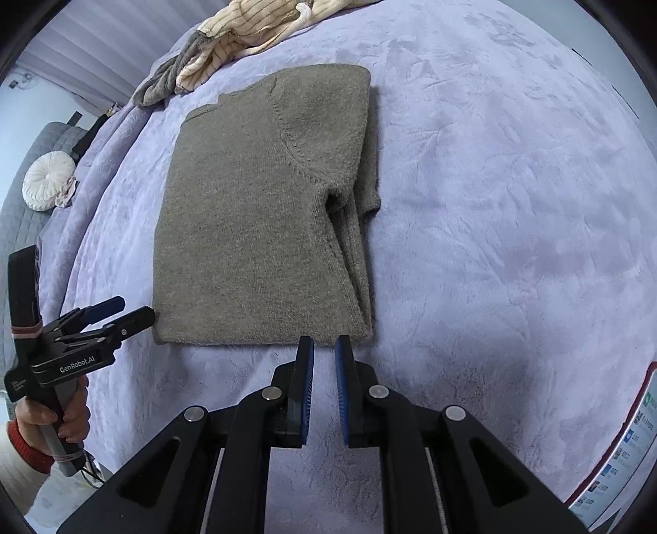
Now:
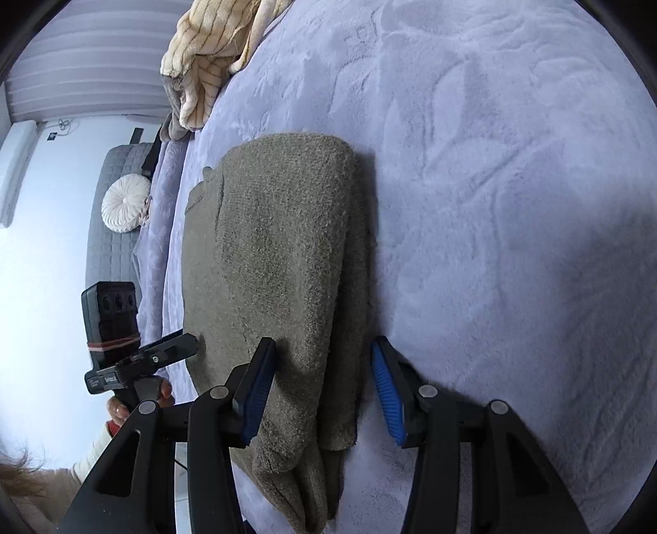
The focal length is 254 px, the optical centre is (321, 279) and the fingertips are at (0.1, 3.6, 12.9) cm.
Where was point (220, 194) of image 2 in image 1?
[273, 86]
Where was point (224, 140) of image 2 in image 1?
[245, 82]
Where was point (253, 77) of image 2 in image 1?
[284, 53]
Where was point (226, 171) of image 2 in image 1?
[282, 77]
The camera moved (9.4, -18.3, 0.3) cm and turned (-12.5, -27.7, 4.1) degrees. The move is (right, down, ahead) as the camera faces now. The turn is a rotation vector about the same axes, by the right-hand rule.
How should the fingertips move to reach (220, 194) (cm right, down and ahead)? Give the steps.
Same point in image 1: (273, 86)
Lens distortion: too large to triangulate
Estimated depth ~ 15.6 cm
Right of the camera ~ -6.9 cm
Down from the camera ~ -5.8 cm
From the fingertips = (right, down, depth) - fingertips = (-6.9, -5.8, 15.6) - (0.1, 3.6, 12.9) = (-7.0, -9.4, 2.7) cm
Between the fingers? no
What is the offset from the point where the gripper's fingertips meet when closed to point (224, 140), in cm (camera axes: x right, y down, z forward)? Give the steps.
Same point in image 1: (245, 82)
Lens distortion: too large to triangulate
Estimated depth ~ 22.4 cm
Right of the camera ~ -10.3 cm
Down from the camera ~ -14.7 cm
From the fingertips = (right, down, depth) - fingertips = (-10.3, -14.7, 22.4) - (0.1, 3.6, 12.9) = (-10.4, -18.3, 9.5) cm
Between the fingers? no
